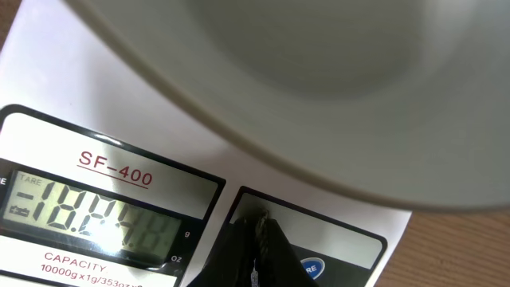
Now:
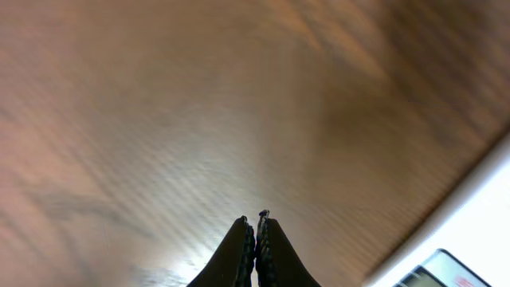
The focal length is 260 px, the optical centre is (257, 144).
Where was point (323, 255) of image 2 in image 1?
out of view
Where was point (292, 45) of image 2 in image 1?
out of view
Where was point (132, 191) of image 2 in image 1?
out of view
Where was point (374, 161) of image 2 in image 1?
out of view
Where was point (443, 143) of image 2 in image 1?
out of view
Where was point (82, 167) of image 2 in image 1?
out of view
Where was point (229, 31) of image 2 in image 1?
out of view
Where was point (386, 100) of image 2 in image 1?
out of view
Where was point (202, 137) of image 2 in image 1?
out of view
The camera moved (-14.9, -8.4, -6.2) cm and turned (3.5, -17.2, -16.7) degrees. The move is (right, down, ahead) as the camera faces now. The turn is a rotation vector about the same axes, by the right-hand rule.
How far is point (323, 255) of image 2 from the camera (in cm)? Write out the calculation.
Same point in image 1: out of view, so can't triangulate
Estimated depth: about 18.1 cm
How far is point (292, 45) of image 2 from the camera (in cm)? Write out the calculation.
Same point in image 1: out of view, so can't triangulate
Estimated depth: about 17.4 cm
